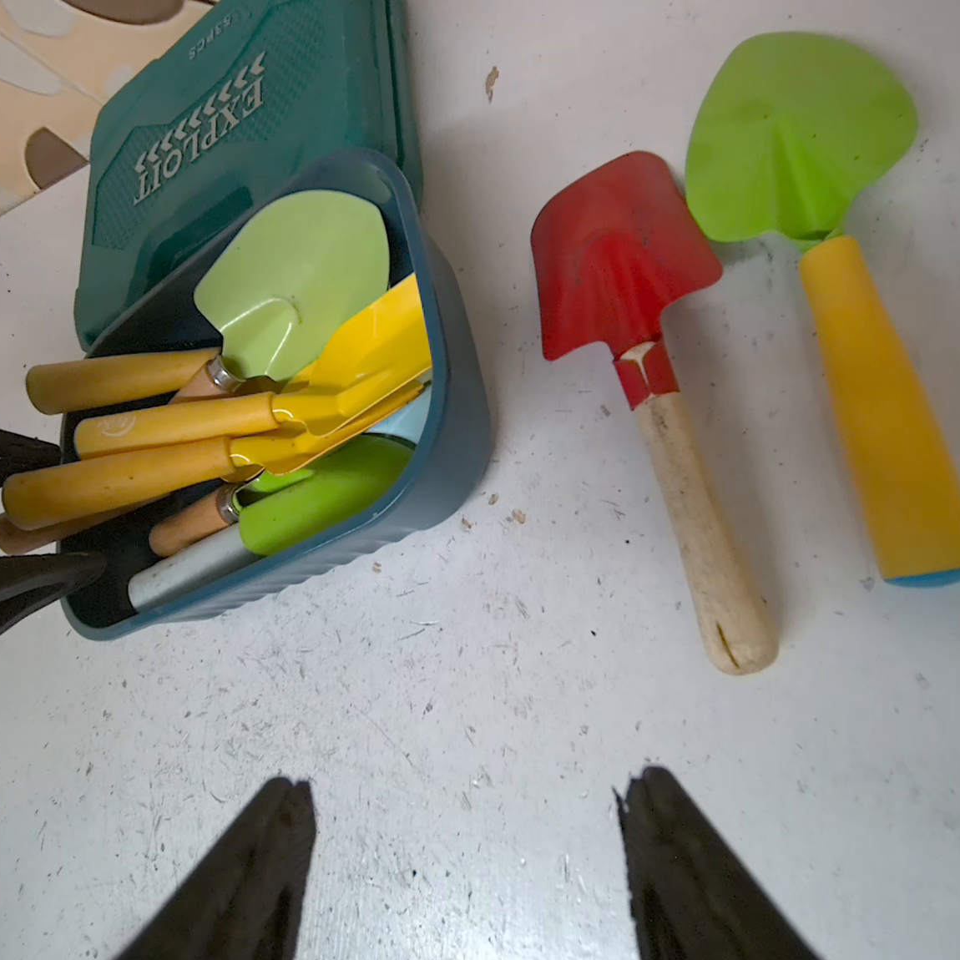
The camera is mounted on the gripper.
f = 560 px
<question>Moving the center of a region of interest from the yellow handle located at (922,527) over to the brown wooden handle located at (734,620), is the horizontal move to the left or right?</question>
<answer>Left</answer>
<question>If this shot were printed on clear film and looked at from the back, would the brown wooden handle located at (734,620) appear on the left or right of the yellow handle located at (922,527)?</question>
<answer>Right</answer>
